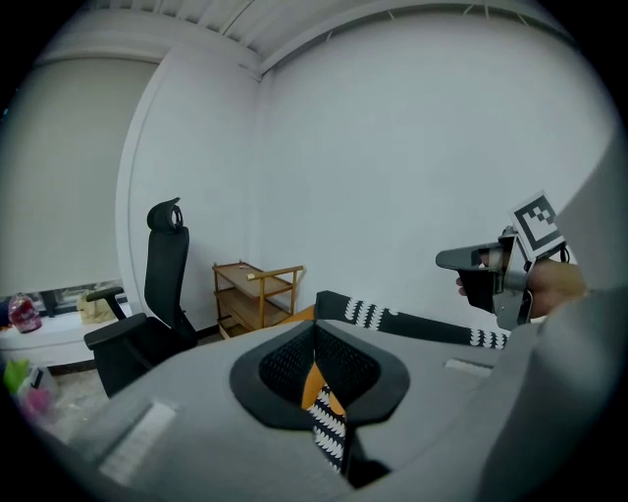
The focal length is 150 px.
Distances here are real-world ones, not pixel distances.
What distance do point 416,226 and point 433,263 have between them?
0.162 meters

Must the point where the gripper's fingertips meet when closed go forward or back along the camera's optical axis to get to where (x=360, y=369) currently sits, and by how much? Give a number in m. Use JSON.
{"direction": "back", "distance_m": 0.047}

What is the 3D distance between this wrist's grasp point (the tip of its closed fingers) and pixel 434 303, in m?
0.647

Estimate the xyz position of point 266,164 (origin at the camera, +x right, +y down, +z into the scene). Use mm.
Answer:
(-383, -688, 1061)

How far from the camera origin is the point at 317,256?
0.846 m

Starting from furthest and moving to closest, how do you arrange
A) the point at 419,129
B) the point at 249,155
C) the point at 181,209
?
the point at 249,155
the point at 181,209
the point at 419,129

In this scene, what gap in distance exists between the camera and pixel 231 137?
3.243 feet

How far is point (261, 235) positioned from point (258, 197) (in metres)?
0.319

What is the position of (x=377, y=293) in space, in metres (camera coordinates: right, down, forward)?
(0.292, 0.202, 0.652)

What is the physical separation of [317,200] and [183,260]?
0.722 metres

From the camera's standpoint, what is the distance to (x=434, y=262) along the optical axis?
1.648 feet

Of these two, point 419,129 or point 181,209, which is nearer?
point 419,129

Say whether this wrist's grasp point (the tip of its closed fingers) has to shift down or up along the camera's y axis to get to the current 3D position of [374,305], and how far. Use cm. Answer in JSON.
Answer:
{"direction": "down", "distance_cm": 19.8}

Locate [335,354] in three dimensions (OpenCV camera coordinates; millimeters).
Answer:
(13, 65, 81)

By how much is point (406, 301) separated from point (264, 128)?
5.310 feet

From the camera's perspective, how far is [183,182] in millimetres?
817

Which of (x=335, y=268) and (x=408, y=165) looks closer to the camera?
(x=408, y=165)

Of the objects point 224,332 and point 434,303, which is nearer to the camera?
point 434,303

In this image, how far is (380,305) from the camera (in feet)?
2.111

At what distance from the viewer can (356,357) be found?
0.066 metres

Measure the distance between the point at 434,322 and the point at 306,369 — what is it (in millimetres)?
647

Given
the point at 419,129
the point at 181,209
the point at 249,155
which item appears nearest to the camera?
the point at 419,129

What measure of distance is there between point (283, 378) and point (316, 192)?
846 mm

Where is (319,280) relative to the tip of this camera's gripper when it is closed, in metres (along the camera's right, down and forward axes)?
(0.020, 0.123, 0.740)

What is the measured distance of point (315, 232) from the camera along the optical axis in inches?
33.10

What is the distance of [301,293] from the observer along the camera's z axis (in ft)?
3.077

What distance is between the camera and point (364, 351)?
2.50 inches
